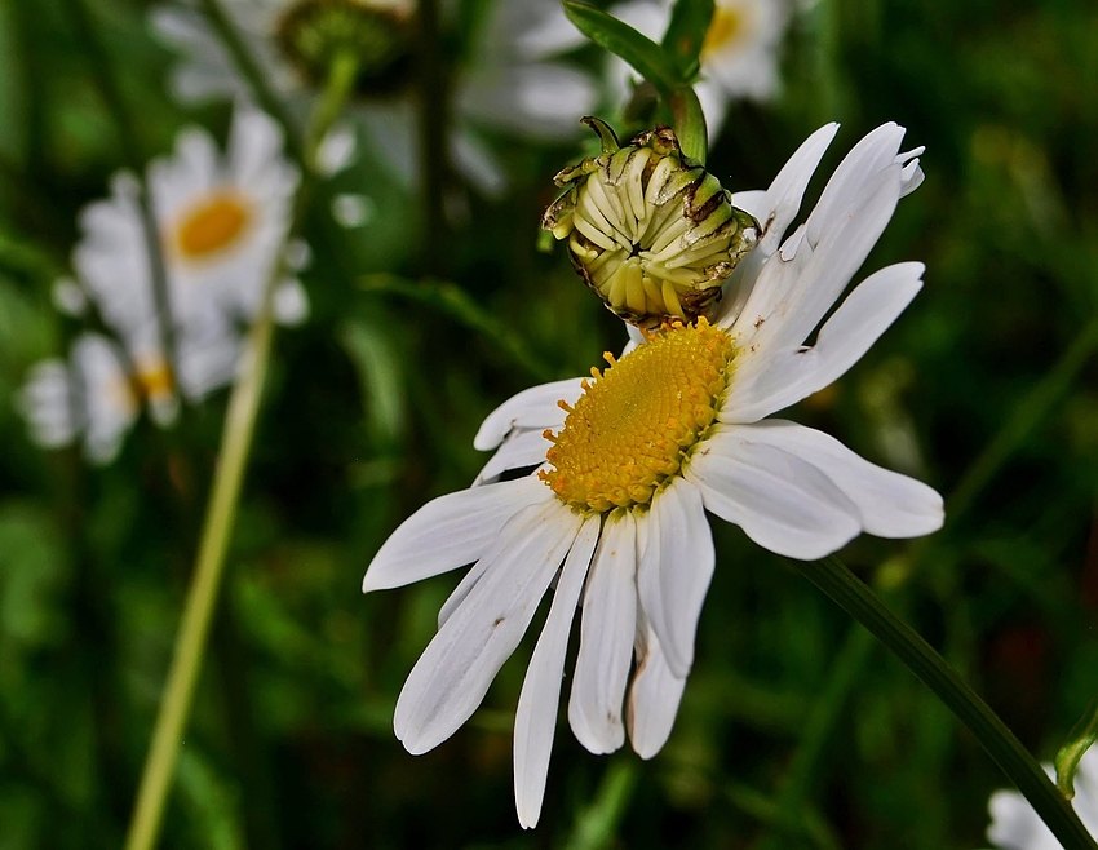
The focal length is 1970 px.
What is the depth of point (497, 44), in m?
0.27
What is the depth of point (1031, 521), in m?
0.28
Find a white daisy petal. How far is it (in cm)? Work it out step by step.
Location: (548, 682)
Endpoints: (519, 822), (589, 517)
Size in pixels = √((589 − 519)² + (822 − 517)²) = 313 px
True size ≈ 2.2 cm
Depth = focal length × true size ÷ size in pixels = 1970 × 2.2 ÷ 313 = 13.8 cm
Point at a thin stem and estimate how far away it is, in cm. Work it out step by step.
Location: (216, 523)
Endpoints: (138, 846), (332, 71)
Size in pixels = √((332 − 138)² + (846 − 71)²) = 799 px
True size ≈ 8.4 cm
Depth = focal length × true size ÷ size in pixels = 1970 × 8.4 ÷ 799 = 20.7 cm
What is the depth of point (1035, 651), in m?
0.27
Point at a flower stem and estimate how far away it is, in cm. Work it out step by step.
Location: (950, 695)
Endpoints: (820, 561), (1094, 848)
Size in pixels = √((1094 − 820)² + (848 − 561)²) = 397 px
True size ≈ 2.6 cm
Depth = focal length × true size ÷ size in pixels = 1970 × 2.6 ÷ 397 = 12.9 cm
